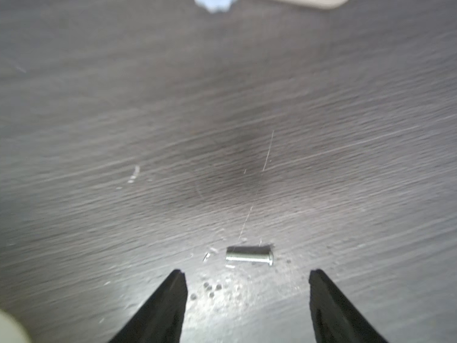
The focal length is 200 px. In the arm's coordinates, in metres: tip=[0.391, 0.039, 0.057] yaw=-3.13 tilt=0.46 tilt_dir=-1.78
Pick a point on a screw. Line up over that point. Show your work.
Screw: at (236, 254)
Going straight down, the gripper lands at: (246, 239)
Offset right in the image ≈ -0.007 m
Offset up in the image ≈ -0.010 m
Image right, in the arm's axes = (cos(yaw), sin(yaw)) = (cos(-3.13), sin(-3.13)) = (-1.000, -0.012)
Image up, in the arm's axes = (-sin(yaw), cos(yaw)) = (0.012, -1.000)
Move = offset right × image right + offset up × image up = -0.007 × (-1.000, -0.012) + (-0.010) × (0.012, -1.000) = (0.007, 0.010) m
New position = tip + move = (0.391, 0.039) + (0.007, 0.010) = (0.398, 0.049) m
Distance to move = √(0.007² + 0.010²) = 0.012 m
Lined up to begin with (within 0.02 m)? 0.012 < 0.02, so yes
